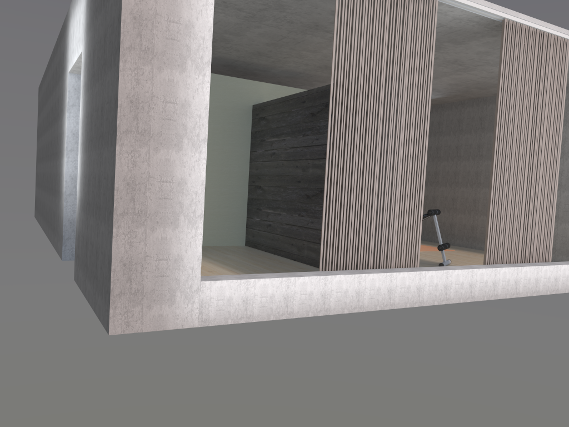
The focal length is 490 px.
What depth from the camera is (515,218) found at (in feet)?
17.1

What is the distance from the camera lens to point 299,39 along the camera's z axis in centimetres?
612

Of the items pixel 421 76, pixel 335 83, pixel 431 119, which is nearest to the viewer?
pixel 335 83

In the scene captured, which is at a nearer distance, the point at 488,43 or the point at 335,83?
the point at 335,83

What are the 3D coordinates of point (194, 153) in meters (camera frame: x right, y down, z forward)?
(-0.59, -0.39, 3.21)

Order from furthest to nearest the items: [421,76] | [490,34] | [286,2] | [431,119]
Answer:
[431,119], [490,34], [286,2], [421,76]

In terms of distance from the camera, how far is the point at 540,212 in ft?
17.8

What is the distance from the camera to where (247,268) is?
548cm

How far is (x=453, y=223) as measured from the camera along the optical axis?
31.1ft

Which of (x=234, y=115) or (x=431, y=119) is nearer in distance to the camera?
(x=234, y=115)

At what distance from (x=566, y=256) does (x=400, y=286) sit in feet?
15.6

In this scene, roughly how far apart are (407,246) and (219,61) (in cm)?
444

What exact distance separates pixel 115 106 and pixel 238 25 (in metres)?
3.15

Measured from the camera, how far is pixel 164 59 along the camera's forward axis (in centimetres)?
308

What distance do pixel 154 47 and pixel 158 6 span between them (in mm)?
251

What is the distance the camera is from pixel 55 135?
6.78 metres

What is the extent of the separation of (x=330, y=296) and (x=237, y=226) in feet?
12.6

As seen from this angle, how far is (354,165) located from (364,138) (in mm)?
270

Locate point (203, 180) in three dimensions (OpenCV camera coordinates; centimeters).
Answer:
(-54, -21, 326)

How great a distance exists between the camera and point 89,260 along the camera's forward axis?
378 centimetres

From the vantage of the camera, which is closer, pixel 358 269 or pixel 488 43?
pixel 358 269

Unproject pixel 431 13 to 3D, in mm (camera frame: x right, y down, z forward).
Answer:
(1317, -1795, 4416)

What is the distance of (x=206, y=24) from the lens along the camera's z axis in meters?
3.19
